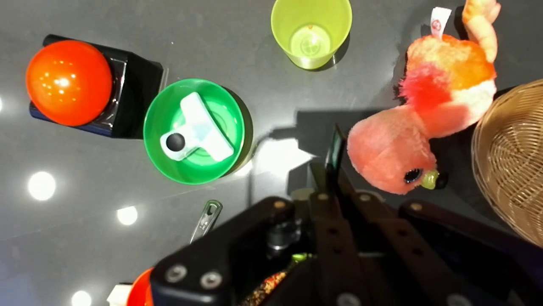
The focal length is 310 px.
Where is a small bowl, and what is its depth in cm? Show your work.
Location: (191, 173)
Edges: (143, 131), (252, 131)
Size in pixels = 252 - 143 = 109 px
True size ~ 12.9 cm
Distance = focal length * true size / size in pixels = 310 * 12.9 / 109 = 36.7 cm
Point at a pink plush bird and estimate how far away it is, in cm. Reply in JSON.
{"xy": [388, 148], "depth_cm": 30.3}
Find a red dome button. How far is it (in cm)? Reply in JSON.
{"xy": [68, 83], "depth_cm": 30.1}
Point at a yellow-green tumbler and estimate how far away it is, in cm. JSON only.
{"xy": [311, 25], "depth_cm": 37.7}
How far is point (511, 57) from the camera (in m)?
0.352
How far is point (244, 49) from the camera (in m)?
0.394
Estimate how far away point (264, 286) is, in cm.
11.5
